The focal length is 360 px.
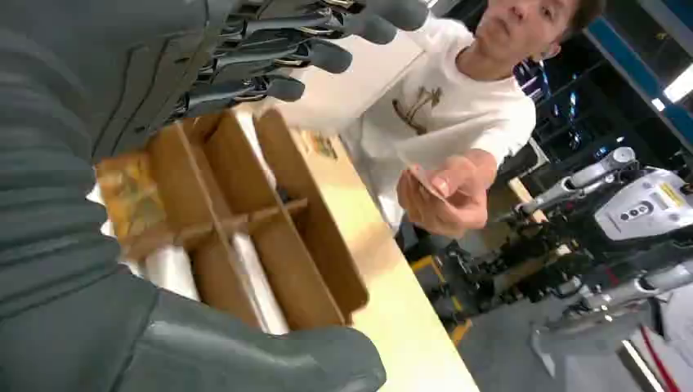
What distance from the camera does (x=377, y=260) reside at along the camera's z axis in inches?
24.13

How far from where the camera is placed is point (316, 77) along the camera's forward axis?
1.688 feet

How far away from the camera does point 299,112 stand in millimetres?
583

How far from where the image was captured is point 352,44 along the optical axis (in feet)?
1.616

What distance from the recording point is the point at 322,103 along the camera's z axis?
0.584 metres

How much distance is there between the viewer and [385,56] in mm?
552

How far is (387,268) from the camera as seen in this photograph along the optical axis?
623 millimetres

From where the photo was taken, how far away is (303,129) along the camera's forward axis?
63.4 centimetres
